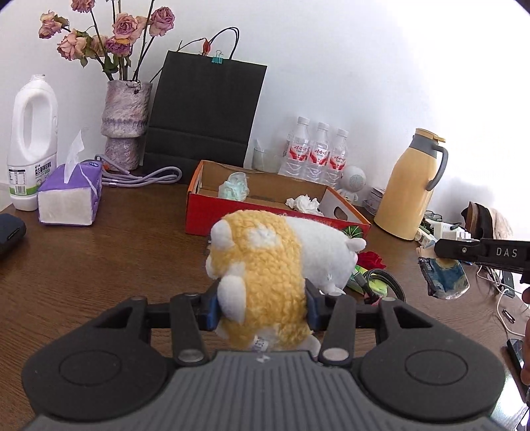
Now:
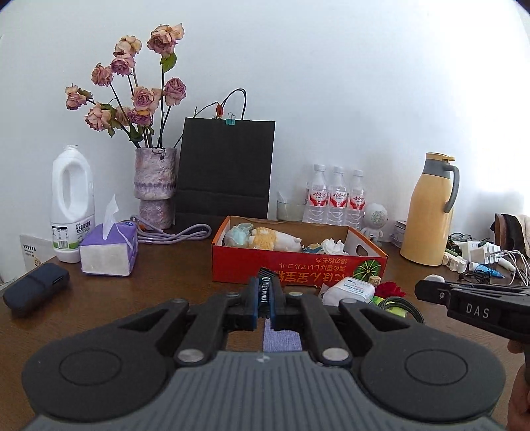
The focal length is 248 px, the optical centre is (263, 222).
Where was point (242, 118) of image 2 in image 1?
[231, 57]
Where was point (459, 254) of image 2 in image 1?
[431, 232]
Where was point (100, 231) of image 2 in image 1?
[61, 173]
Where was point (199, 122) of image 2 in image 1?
[182, 56]
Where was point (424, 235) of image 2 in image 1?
[401, 208]
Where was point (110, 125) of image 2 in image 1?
[84, 54]
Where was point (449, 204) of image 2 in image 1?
[432, 182]
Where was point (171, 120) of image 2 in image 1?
[151, 53]
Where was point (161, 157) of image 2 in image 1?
[135, 92]
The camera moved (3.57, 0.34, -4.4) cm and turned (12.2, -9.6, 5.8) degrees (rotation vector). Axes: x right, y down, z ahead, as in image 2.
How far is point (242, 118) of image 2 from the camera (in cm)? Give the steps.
In image 1: (231, 57)
Lens distortion: too large to triangulate
Depth: about 68.5 cm
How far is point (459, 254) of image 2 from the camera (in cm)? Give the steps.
In image 1: (431, 232)
Lens distortion: too large to triangulate
Depth: about 63.7 cm
